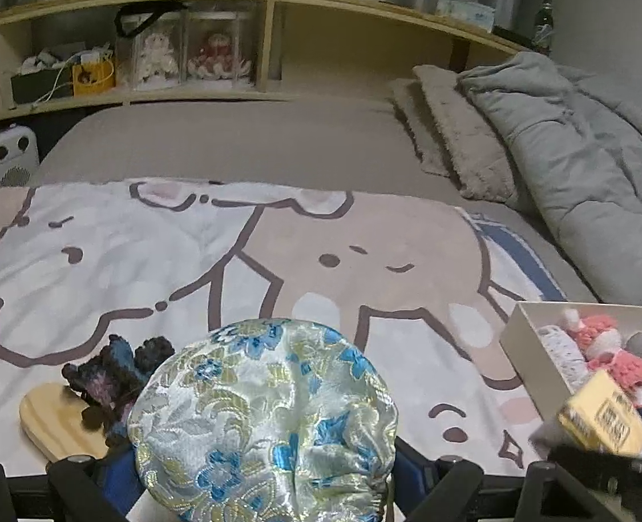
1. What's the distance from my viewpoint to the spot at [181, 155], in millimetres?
683mm
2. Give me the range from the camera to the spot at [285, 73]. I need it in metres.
1.241m
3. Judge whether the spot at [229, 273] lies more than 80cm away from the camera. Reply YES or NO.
NO
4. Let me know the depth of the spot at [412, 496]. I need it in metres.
0.100m
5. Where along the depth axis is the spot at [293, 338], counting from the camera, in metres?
0.138m
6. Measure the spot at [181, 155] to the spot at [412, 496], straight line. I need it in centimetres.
68.3cm
